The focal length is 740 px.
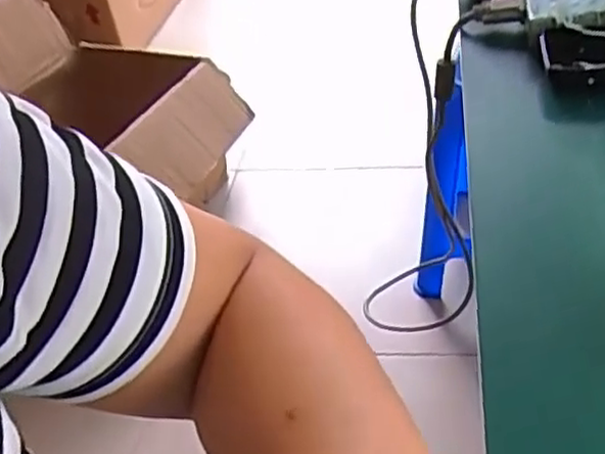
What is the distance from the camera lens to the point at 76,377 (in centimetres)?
27.5

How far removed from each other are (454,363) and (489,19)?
0.832m

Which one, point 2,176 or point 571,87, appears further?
point 571,87

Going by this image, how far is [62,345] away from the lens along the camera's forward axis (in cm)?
26.4

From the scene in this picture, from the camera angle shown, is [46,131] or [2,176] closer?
[2,176]

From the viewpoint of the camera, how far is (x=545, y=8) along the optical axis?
1.824 ft

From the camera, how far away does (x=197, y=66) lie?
1.784 m

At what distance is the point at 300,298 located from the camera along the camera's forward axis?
30.9 cm

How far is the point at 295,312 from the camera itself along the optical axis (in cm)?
29.7

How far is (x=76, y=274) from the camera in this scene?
26.5cm

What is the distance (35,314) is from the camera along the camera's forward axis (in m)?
0.257

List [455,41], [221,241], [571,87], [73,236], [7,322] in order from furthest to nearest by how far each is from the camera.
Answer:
[455,41], [571,87], [221,241], [73,236], [7,322]

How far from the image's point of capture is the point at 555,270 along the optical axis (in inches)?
24.40

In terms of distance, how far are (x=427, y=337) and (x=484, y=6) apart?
781 mm

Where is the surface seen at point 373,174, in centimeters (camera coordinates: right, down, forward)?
(17.4, -12.8, 178.7)

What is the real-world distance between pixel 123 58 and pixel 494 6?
4.540 ft

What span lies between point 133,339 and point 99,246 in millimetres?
36

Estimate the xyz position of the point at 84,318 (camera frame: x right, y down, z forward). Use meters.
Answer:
(-0.075, 0.032, 0.265)

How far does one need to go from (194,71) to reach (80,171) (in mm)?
1532

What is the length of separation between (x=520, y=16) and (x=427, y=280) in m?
0.787

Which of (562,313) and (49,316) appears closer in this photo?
(49,316)

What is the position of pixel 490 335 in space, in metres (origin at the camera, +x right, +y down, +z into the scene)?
(0.177, 0.103, 0.681)

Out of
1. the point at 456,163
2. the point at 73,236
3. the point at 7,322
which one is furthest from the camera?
the point at 456,163
